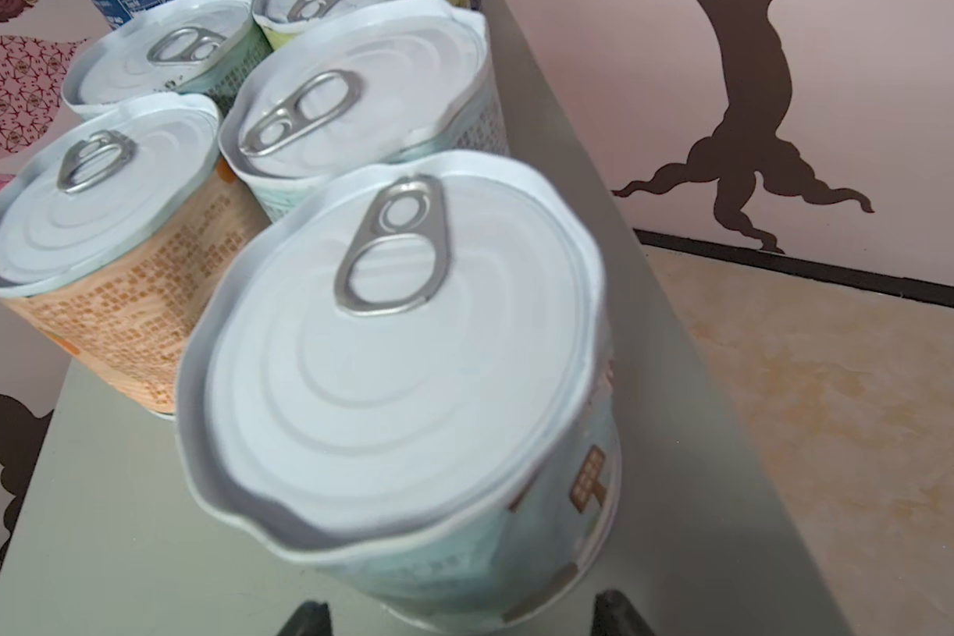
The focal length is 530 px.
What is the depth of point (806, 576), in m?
0.10
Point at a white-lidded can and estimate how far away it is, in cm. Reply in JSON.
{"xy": [379, 87], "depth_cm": 13.4}
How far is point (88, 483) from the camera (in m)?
0.17
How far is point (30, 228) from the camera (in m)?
0.14
